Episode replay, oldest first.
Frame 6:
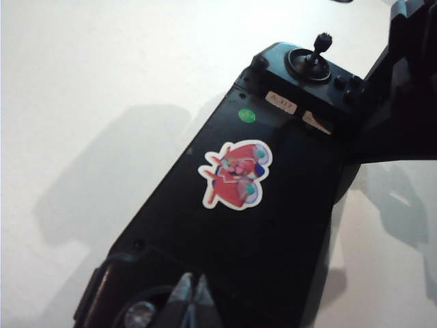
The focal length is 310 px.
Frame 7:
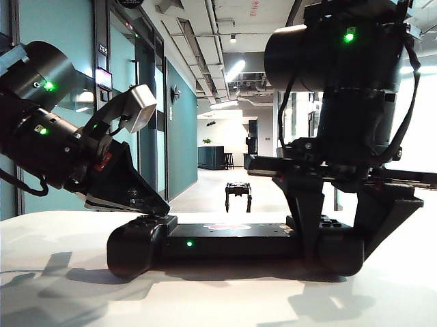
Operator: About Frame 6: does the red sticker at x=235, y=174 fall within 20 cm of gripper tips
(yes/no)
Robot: yes
